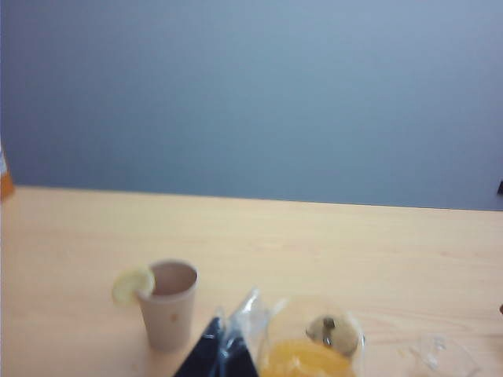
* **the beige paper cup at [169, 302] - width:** 6.3 cm
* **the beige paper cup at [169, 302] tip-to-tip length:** 10.9 cm
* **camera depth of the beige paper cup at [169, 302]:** 40.5 cm
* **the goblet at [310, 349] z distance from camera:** 27.9 cm
